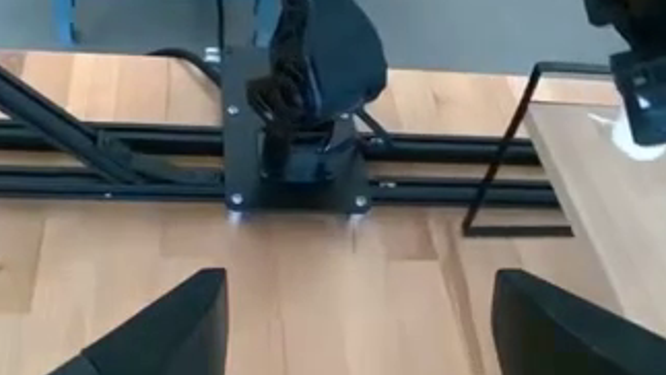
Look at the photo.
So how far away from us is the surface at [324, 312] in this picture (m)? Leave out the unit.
0.526

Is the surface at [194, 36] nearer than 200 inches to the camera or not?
yep

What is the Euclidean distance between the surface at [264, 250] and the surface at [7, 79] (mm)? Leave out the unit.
240

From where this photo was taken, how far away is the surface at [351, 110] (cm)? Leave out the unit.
48.7

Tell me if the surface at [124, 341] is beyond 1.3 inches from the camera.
yep

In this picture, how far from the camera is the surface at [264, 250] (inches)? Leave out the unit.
21.8

